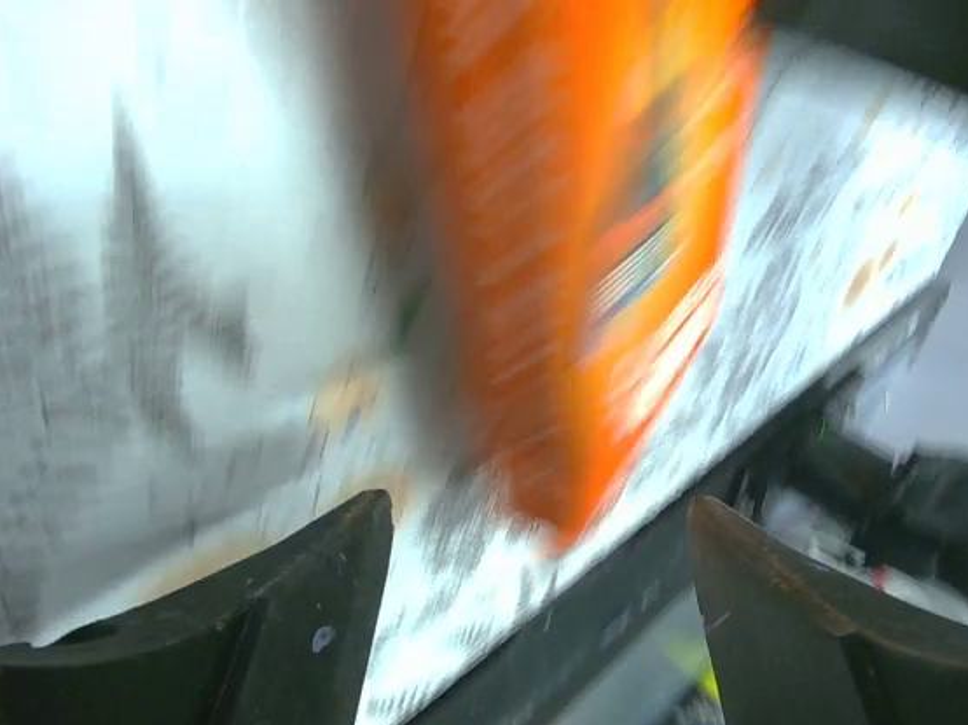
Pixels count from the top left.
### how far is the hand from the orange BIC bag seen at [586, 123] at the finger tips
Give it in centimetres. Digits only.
7.8

